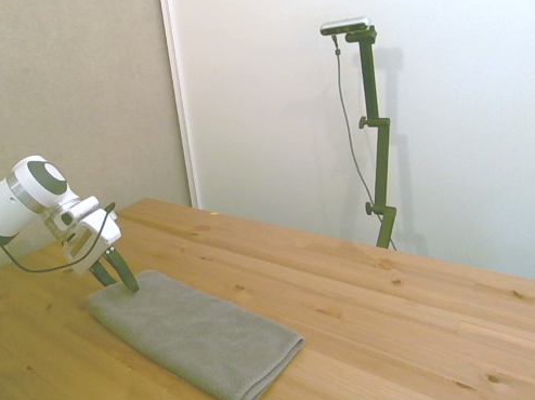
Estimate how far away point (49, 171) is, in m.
0.80
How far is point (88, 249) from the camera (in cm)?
86.0
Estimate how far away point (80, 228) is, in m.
0.83
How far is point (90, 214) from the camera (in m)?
0.82
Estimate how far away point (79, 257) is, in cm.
89.7
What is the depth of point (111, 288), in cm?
89.4
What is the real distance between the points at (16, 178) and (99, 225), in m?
0.17
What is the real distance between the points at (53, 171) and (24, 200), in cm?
8.0
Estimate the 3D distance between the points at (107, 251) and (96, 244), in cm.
2.4
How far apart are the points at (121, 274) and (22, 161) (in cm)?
30.3
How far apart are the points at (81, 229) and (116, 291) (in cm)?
16.0
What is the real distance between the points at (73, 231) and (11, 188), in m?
0.15
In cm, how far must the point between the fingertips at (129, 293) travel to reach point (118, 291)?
3.9
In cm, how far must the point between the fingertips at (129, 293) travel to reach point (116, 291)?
4.0
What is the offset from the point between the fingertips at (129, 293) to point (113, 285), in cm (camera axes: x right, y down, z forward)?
-3.9, -0.7, 2.7
